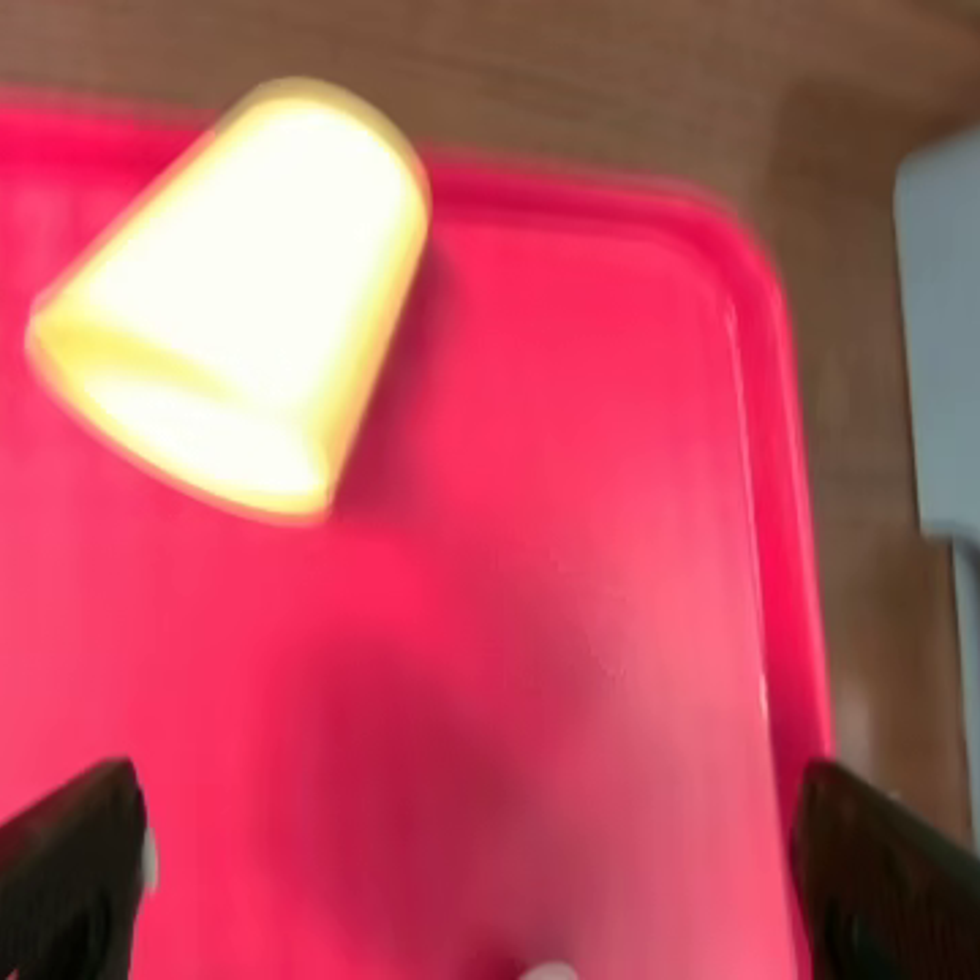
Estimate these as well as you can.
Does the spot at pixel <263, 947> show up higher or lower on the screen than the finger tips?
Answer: Lower
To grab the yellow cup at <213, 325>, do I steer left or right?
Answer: Left
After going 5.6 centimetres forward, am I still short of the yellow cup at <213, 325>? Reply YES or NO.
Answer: YES
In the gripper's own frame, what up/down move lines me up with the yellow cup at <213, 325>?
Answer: 2.4 centimetres up
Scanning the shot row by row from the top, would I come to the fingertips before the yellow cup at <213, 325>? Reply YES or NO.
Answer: NO
